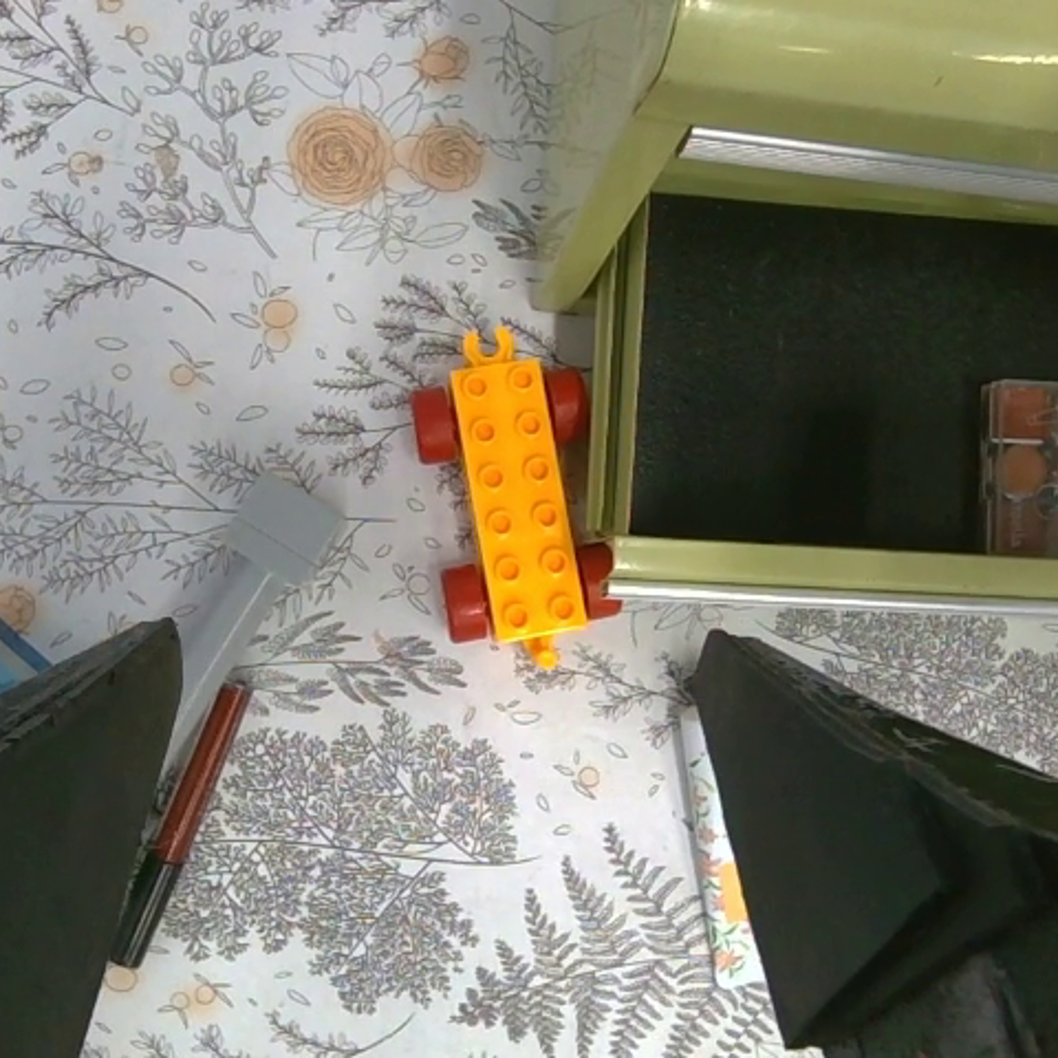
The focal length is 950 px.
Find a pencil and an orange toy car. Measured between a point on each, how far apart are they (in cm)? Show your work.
Pencil: at (181, 816), depth ≈ 32.8 cm
Orange toy car: at (519, 503), depth ≈ 32.5 cm
Gap across the image ≈ 15.9 cm
Depth gap = 32.8 - 32.5 = 0.3 cm
Distance = √(gap across the image² + depth gap²) = √(15.9² + 0.3²) = 15.9 cm
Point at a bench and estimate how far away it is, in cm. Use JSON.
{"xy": [60, 265], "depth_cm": 35.0}
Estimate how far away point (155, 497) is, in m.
0.346
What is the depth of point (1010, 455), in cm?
34.3
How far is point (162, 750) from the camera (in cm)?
14.4
